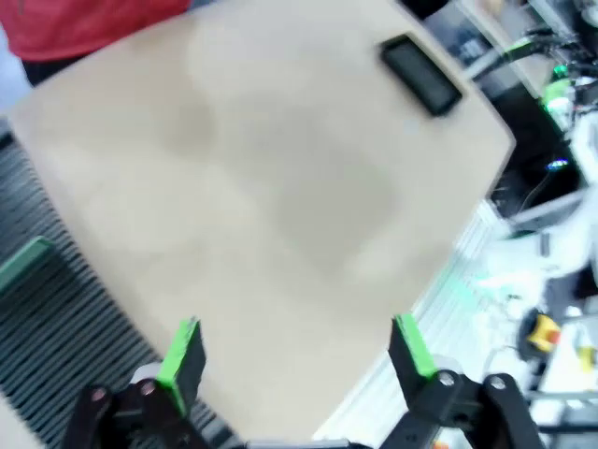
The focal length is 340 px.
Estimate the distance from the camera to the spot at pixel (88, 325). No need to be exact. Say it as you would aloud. two hundred eighty-six millimetres
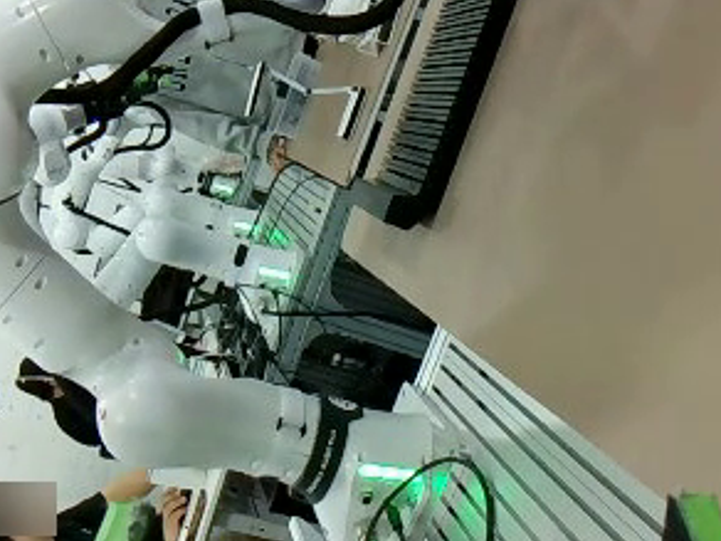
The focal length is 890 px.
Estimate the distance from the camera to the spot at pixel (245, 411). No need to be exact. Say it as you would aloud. nine hundred eighty-seven millimetres
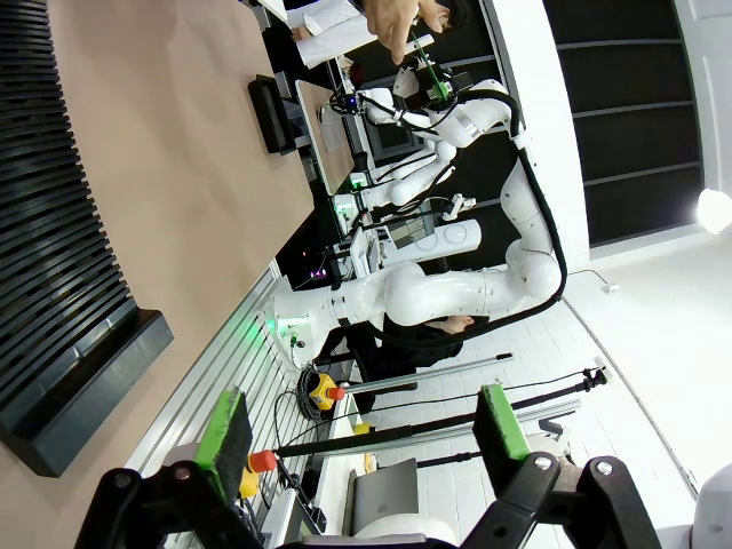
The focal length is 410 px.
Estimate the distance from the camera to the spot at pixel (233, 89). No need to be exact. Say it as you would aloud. seven hundred nine millimetres
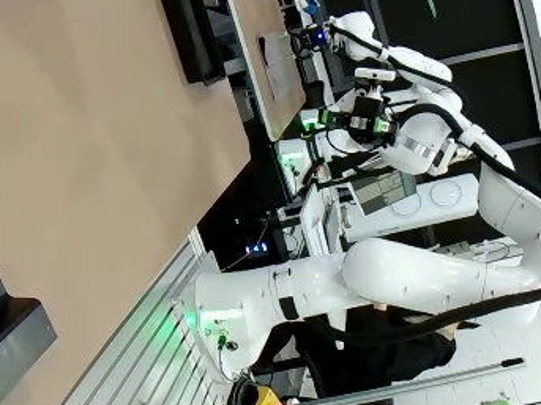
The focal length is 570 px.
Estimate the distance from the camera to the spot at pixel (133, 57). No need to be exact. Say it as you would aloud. seven hundred millimetres
